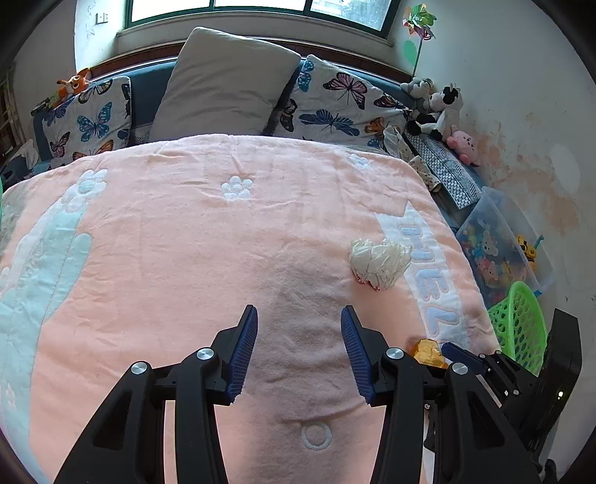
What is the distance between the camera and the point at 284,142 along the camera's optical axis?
34.7cm

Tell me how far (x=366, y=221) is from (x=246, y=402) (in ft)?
0.79

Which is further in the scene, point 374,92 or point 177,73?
point 374,92

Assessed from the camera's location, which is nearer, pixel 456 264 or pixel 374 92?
pixel 456 264

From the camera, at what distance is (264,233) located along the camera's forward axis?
0.24 metres

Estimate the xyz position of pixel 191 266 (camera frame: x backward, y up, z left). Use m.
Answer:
(-0.202, -0.013, 0.100)

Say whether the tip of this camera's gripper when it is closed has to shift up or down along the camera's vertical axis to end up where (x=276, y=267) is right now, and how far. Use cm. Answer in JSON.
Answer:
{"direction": "up", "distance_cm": 2.1}

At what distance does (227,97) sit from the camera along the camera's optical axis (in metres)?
0.70

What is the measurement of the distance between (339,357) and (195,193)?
0.783 ft

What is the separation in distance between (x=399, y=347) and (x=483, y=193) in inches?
30.25

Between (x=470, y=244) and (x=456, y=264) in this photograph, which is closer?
(x=456, y=264)

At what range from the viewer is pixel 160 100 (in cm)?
70.0

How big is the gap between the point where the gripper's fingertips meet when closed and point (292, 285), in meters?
0.08

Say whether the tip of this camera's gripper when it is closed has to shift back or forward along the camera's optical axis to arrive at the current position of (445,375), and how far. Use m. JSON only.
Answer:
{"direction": "back", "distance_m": 0.066}

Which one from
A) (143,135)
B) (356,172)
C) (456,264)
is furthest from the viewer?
(143,135)

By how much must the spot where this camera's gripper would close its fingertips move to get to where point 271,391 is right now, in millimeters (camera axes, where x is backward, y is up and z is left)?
(-26, -74, 20)

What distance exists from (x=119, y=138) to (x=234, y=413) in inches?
43.63

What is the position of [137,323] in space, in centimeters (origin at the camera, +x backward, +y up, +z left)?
(-16.0, -6.2, 14.2)

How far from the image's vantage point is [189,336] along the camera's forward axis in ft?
0.55

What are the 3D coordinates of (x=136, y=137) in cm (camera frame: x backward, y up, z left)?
(-77.1, 54.1, 75.1)

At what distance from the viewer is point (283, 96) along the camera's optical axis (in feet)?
2.70

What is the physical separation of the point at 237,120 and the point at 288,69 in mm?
319

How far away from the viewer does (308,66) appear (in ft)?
2.41

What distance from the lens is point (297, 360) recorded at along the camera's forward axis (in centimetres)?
17.4

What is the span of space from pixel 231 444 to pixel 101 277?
201 millimetres

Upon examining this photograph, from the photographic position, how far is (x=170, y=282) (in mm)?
189

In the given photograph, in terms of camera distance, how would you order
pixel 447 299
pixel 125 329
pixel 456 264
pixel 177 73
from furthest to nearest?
pixel 177 73 > pixel 456 264 > pixel 447 299 > pixel 125 329
